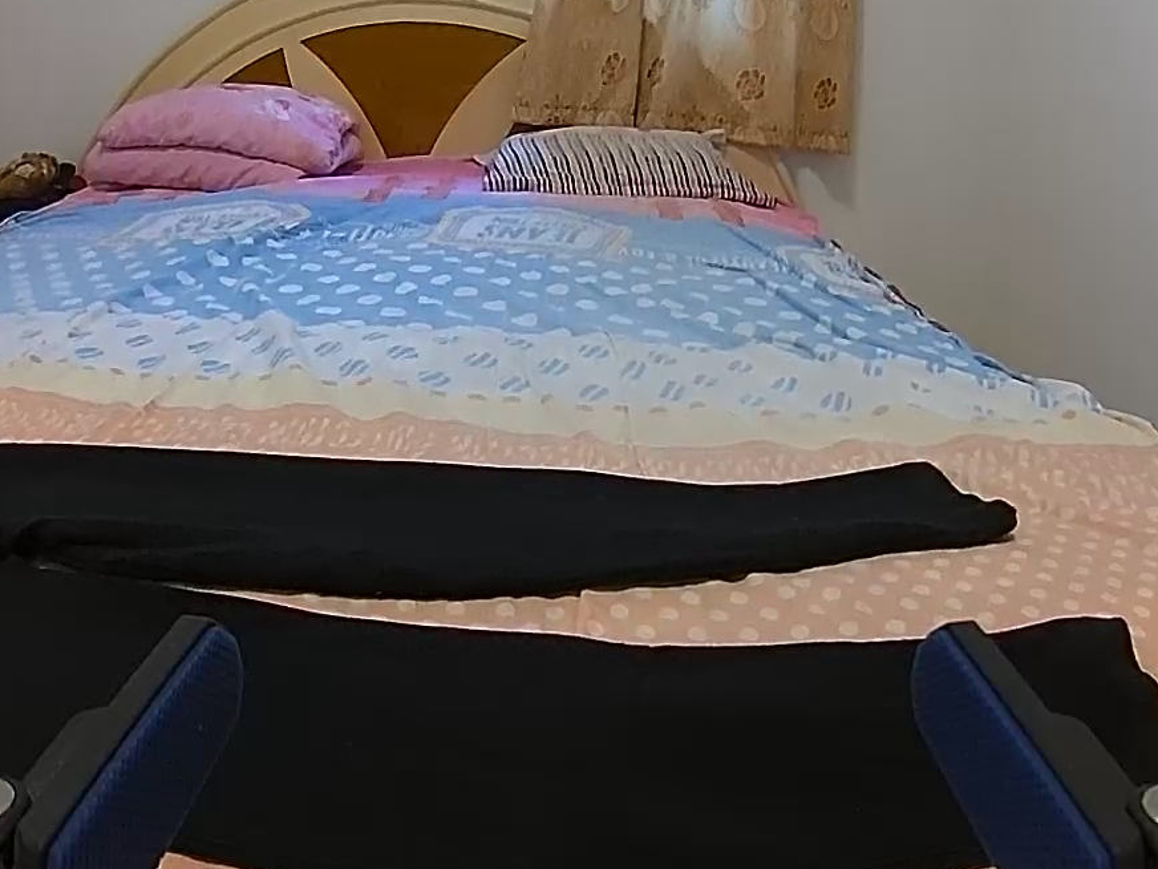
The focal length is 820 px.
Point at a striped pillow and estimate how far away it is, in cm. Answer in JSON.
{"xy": [561, 160], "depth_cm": 171.4}
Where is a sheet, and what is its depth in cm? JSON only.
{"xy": [353, 316], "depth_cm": 85.7}
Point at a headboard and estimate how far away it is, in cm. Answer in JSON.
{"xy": [413, 40], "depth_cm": 189.4}
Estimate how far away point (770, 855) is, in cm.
26.3
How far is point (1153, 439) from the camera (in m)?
0.599
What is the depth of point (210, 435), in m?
0.567
